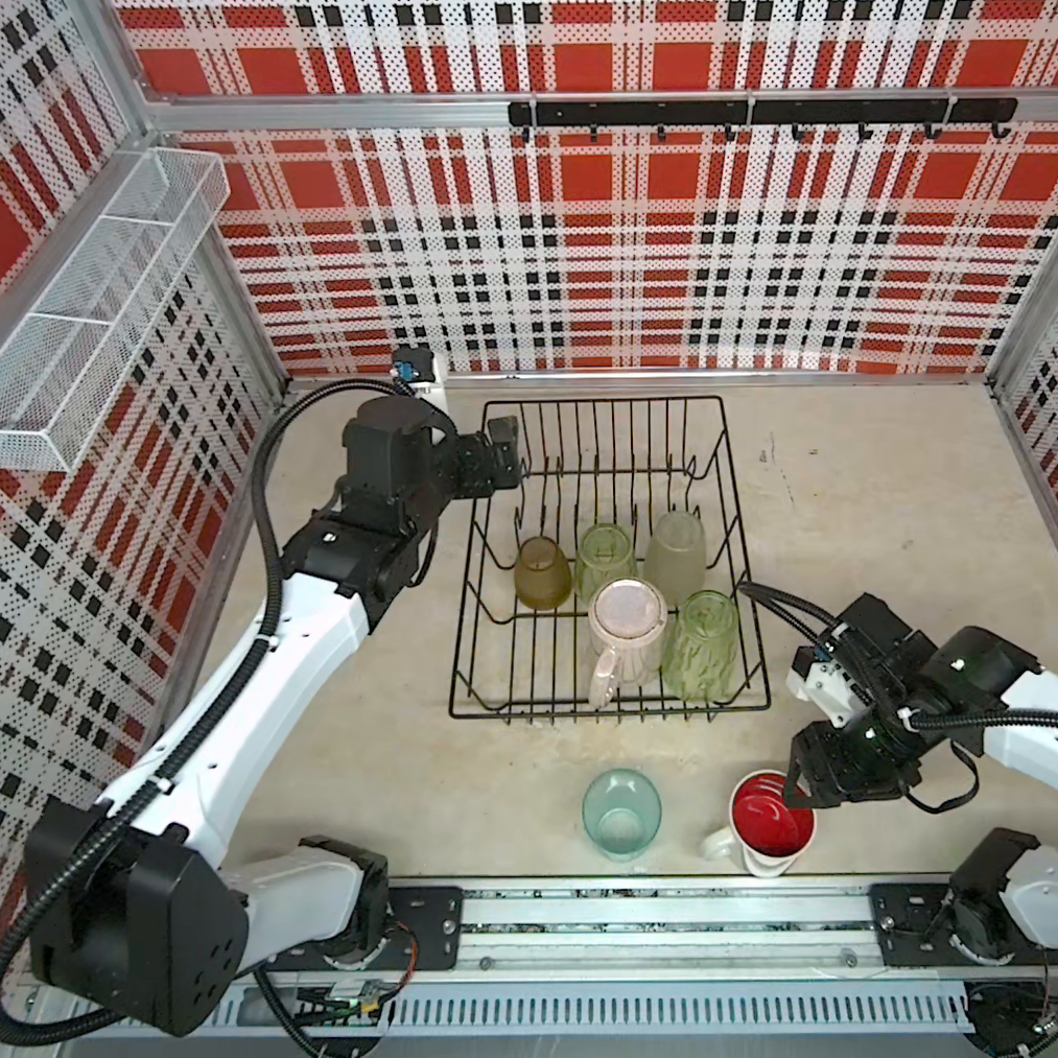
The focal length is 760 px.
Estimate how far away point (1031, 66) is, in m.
0.892
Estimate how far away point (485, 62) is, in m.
0.885
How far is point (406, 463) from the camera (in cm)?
58.9
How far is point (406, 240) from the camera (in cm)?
108.5
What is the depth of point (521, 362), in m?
1.285
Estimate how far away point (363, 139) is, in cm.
95.9
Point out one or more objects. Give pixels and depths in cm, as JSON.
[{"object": "clear green glass tumbler", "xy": [703, 640], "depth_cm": 78.6}, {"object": "teal glass cup", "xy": [621, 809], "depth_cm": 81.6}, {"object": "aluminium base rail", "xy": [692, 968], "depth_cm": 73.7}]
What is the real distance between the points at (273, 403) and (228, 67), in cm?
53.3
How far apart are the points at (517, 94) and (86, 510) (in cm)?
67.7
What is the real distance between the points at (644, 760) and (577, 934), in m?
0.180
